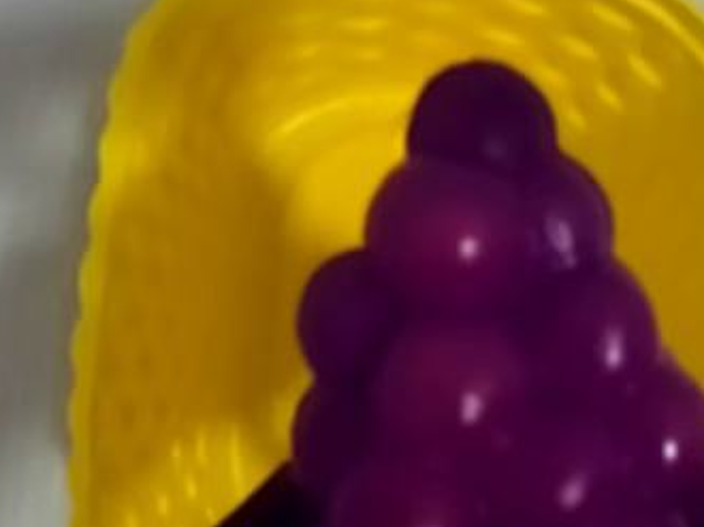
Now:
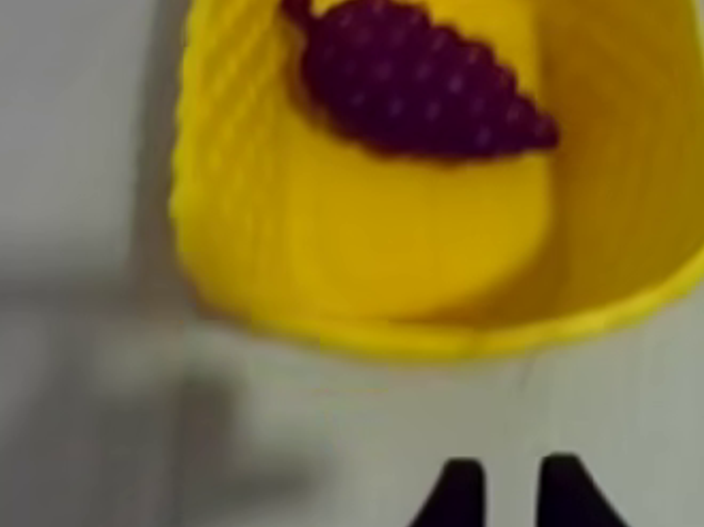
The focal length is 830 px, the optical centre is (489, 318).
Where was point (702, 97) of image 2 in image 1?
out of view
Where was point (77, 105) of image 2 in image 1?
out of view
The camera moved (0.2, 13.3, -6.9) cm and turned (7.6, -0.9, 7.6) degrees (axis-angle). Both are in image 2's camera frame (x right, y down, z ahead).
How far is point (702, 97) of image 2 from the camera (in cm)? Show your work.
Same point in image 1: out of view, so can't triangulate
Estimated depth: about 29.2 cm
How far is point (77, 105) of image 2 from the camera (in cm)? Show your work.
Same point in image 1: out of view, so can't triangulate
Estimated depth: about 36.9 cm
